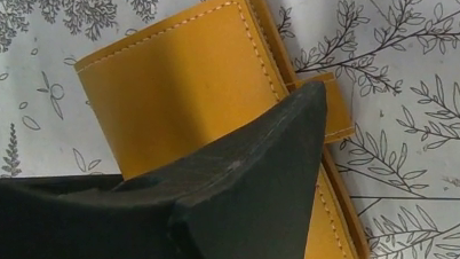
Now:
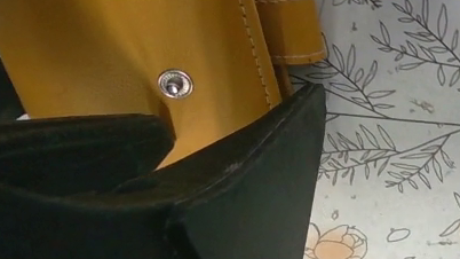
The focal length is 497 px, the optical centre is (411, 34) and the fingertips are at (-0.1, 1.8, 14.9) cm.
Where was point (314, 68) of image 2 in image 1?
[353, 155]
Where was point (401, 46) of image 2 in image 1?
[424, 126]
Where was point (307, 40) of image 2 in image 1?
[335, 120]
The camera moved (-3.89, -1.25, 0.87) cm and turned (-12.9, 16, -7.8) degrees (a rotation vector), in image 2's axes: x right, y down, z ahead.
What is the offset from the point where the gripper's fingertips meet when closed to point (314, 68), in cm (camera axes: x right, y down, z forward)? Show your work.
Same point in image 1: (353, 155)
Lens distortion: small
Corrected for the turn = (353, 155) rotated by (12.9, -16, 7.8) degrees = (198, 26)
Parallax in x = 198 - 314 = -116 px
Pixels from centre = 198 - 411 = -213 px
Depth = (focal length * move right - pixels from centre * move ahead) / parallax = (497 * (-3.89) - (-213) * 0.87) / (-116) = (-1933.33 - (-185.31)) / (-116) = -1748.02 / (-116) = 15.1 cm
Right of the camera = (x - centre x) * depth / focal length = (314 - 411) * 15.1 / 497 = -2.9 cm
Down from the camera = (y - centre y) * depth / focal length = (68 - 34) * 15.1 / 497 = 1.0 cm
From the fingertips = (right, down, depth) - fingertips = (-2.9, 1.0, 15.1) - (-0.1, 1.8, 14.9) = (-2.8, -0.8, 0.2) cm
Between the fingers? maybe
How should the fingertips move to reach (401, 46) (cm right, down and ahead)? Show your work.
Same point in image 1: (424, 126)
Lens distortion: small
Corrected for the turn = (424, 126) rotated by (12.9, -16, 7.8) degrees = (278, 5)
Parallax in x = 278 - 401 = -123 px
Pixels from centre = 278 - 411 = -133 px
Depth = (focal length * move right - pixels from centre * move ahead) / parallax = (497 * (-3.89) - (-133) * 0.87) / (-123) = (-1933.33 - (-115.71)) / (-123) = -1817.62 / (-123) = 14.8 cm
Right of the camera = (x - centre x) * depth / focal length = (401 - 411) * 14.8 / 497 = -0.3 cm
Down from the camera = (y - centre y) * depth / focal length = (46 - 34) * 14.8 / 497 = 0.4 cm
From the fingertips = (right, down, depth) - fingertips = (-0.3, 0.4, 14.8) - (-0.1, 1.8, 14.9) = (-0.2, -1.4, -0.1) cm
Between the fingers? maybe
